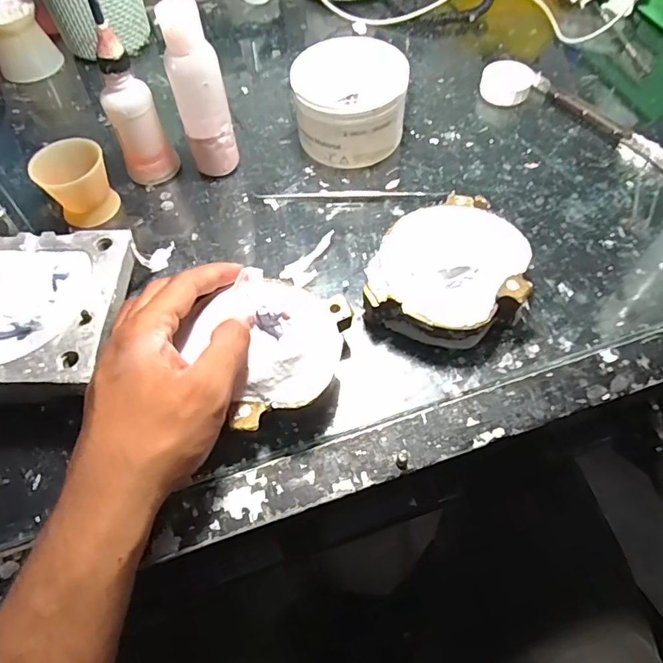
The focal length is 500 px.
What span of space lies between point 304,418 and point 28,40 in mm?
479

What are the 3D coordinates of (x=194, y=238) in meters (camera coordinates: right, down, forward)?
(-0.106, -0.072, 0.384)

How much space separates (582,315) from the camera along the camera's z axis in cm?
33.8

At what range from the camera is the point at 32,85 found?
0.505 meters

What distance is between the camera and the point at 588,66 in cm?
62.2

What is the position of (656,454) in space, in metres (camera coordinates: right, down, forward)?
(0.272, 0.103, 0.414)

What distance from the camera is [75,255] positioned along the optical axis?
1.068 feet

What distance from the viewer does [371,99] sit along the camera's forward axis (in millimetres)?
379

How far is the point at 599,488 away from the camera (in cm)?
95.0

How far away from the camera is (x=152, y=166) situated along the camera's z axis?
1.326 ft

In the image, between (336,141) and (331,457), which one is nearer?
(331,457)

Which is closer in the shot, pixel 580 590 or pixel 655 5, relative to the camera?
pixel 580 590

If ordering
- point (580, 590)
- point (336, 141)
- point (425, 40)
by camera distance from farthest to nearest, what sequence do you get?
1. point (425, 40)
2. point (580, 590)
3. point (336, 141)

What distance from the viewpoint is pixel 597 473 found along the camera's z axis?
95.2 centimetres

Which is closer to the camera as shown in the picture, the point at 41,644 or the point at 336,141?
the point at 41,644

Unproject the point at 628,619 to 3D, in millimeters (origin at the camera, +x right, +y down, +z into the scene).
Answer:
(268, 261, 449)

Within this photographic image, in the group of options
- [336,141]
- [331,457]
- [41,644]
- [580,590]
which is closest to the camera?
[41,644]

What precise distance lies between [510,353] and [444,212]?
0.109 m

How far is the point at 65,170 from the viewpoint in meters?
0.363

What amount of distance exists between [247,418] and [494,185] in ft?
0.923

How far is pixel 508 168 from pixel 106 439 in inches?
14.54

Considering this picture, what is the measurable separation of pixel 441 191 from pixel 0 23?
0.450 m

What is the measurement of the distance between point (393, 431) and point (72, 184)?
29.3cm
